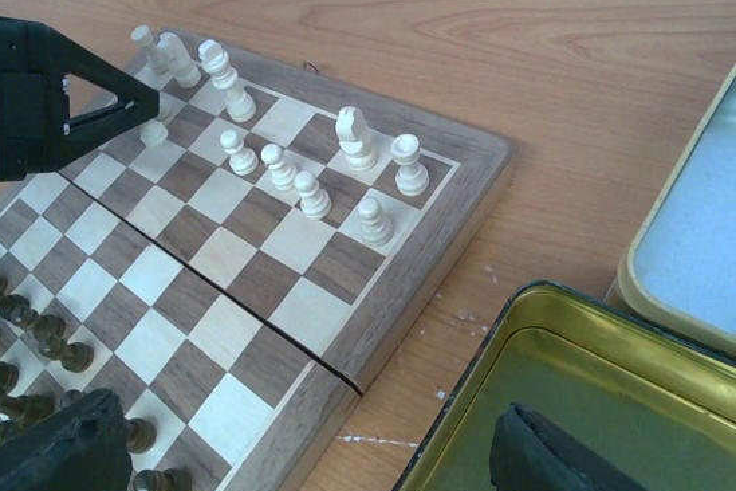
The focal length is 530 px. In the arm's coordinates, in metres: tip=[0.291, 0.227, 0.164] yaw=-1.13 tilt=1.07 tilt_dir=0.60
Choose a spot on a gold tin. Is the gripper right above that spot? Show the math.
Gold tin: pixel (648, 397)
Going straight down, the gripper lands at: (403, 489)
Gap right in the image ≈ 0.096 m
Gap up in the image ≈ 0.034 m
Image right, in the arm's axes = (cos(yaw), sin(yaw)) = (cos(-1.13), sin(-1.13)) = (0.427, -0.904)
Image up, in the arm's axes = (-sin(yaw), cos(yaw)) = (0.904, 0.427)
Move = gap right × image right + gap up × image up = 0.096 × (0.427, -0.904) + 0.034 × (0.904, 0.427) = (0.072, -0.072) m
Goal = tip + move = (0.291, 0.227) + (0.072, -0.072) = (0.363, 0.155) m
Length of the move = √(0.072² + (-0.072)²) = 0.102 m
Lined up (within 0.02 m)? 0.102 ≥ 0.02, so no
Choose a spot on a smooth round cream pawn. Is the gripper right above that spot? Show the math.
Smooth round cream pawn: pixel (412, 176)
Going straight down, the gripper lands at: (403, 489)
Gap right in the image ≈ 0.016 m
Gap up in the image ≈ 0.140 m
Image right, in the arm's axes = (cos(yaw), sin(yaw)) = (cos(-1.13), sin(-1.13)) = (0.427, -0.904)
Image up, in the arm's axes = (-sin(yaw), cos(yaw)) = (0.904, 0.427)
Move = gap right × image right + gap up × image up = 0.016 × (0.427, -0.904) + 0.140 × (0.904, 0.427) = (0.133, 0.045) m
Goal = tip + move = (0.291, 0.227) + (0.133, 0.045) = (0.424, 0.272) m
Length of the move = √(0.133² + 0.045²) = 0.140 m
Lined up (within 0.02 m)? 0.140 ≥ 0.02, so no
